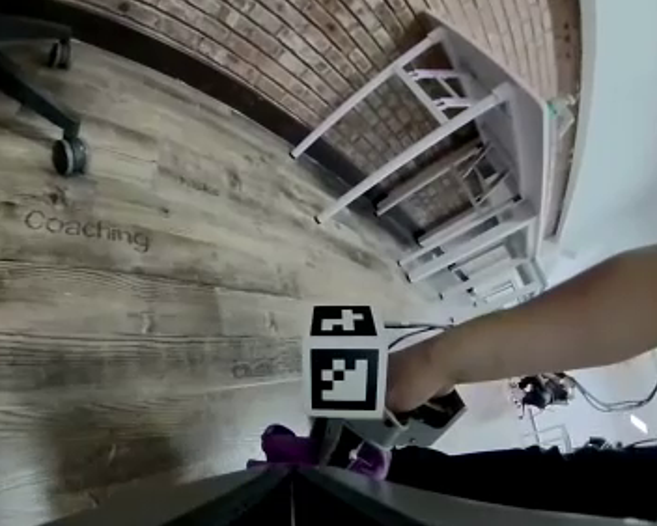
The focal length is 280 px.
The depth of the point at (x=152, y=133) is 59.9 cm.
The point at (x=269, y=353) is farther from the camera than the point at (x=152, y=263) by 10.2 cm.
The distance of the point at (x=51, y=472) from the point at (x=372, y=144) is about 153.3 cm.
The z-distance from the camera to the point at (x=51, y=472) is 16.5 cm.
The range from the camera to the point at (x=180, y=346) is 39.1 cm.
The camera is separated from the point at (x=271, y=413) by 45.5 cm.
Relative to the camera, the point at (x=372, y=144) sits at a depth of 137.3 cm.
